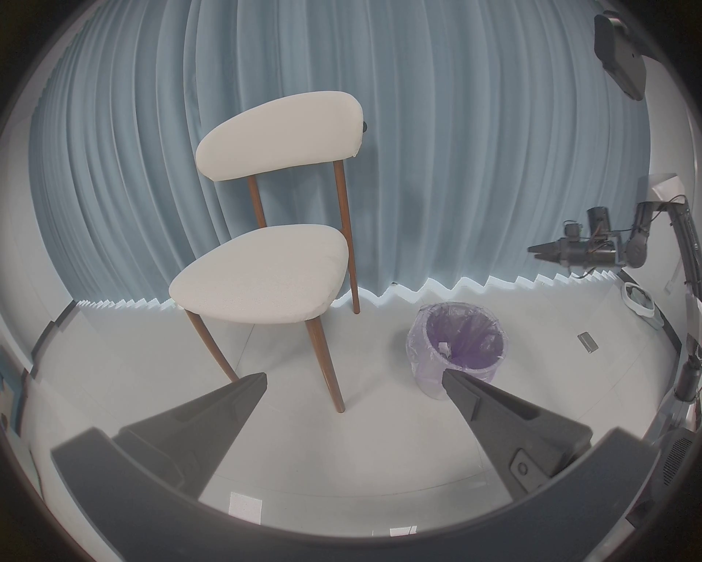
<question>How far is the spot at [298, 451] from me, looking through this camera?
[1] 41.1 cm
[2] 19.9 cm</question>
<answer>1</answer>
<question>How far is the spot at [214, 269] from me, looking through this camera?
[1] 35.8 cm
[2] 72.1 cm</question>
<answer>1</answer>
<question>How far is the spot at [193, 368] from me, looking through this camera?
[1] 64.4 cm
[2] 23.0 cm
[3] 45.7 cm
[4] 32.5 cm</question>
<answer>1</answer>
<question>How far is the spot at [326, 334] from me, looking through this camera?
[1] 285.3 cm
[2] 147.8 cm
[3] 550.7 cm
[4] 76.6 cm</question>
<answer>4</answer>
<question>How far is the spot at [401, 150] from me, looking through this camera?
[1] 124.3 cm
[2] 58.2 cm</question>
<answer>2</answer>
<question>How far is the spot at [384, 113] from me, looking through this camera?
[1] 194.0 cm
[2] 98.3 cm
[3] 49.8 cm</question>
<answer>3</answer>
